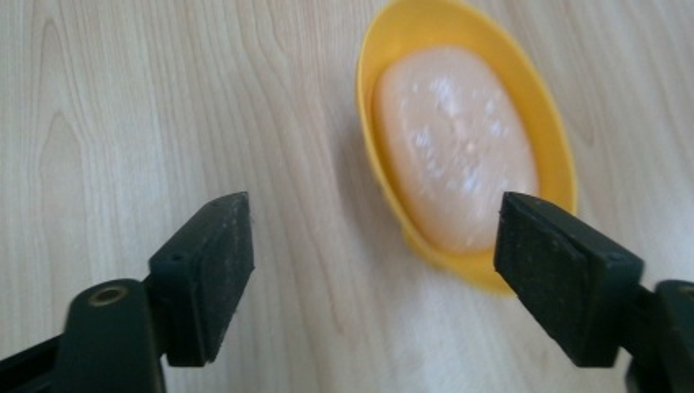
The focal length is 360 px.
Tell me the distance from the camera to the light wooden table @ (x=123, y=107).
about 0.199 meters
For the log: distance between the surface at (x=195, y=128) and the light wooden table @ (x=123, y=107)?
about 0.044 meters
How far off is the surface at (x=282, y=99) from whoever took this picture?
about 0.201 meters
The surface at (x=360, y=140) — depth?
about 0.197 meters
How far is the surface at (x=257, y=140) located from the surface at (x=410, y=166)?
about 0.088 meters
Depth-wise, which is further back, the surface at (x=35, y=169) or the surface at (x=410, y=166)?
the surface at (x=35, y=169)
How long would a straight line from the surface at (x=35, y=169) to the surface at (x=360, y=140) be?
about 0.178 meters
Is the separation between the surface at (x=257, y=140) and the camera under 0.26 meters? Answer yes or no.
yes
